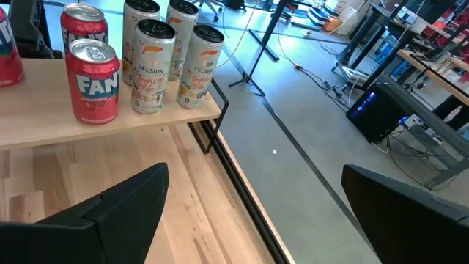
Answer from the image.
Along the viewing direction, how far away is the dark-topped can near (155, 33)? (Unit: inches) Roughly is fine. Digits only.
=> 13
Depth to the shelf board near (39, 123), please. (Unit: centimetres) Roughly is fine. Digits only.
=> 35
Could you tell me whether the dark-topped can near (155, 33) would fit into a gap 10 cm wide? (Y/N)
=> Y
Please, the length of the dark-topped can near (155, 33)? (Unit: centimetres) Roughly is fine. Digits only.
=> 16
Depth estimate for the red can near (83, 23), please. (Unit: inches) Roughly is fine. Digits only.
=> 14
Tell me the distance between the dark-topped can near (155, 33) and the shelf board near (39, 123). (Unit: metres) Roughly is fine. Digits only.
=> 0.22
